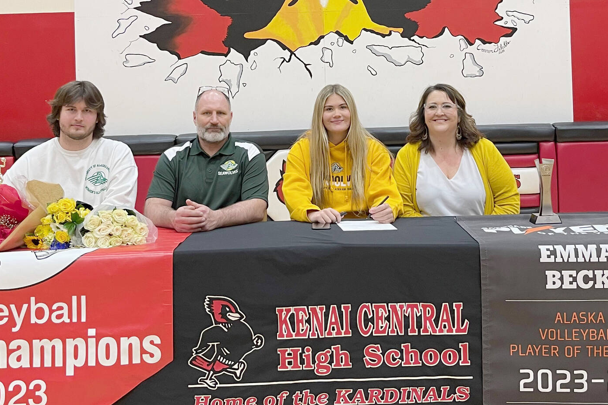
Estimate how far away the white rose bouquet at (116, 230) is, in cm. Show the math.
Opposite edges: (77, 230), (156, 230)
Actual size ≈ 26.6 cm
Size in pixels = 156 - 77 = 79 px
Focal length ≈ 590 px
Distance = focal length · actual size / size in pixels = 590 · 26.6 / 79 = 198.7 cm
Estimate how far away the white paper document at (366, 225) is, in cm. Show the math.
Opposite edges: (337, 226), (392, 224)
Actual size ≈ 20.7 cm
Size in pixels = √((392 - 337)² + (226 - 224)²) = 55 px
Distance = focal length · actual size / size in pixels = 590 · 20.7 / 55 = 222.1 cm
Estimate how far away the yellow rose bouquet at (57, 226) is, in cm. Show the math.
Opposite edges: (70, 198), (40, 249)
Actual size ≈ 20.0 cm
Size in pixels = √((70 - 40)² + (249 - 198)²) = 59 px
Distance = focal length · actual size / size in pixels = 590 · 20.0 / 59 = 200.0 cm
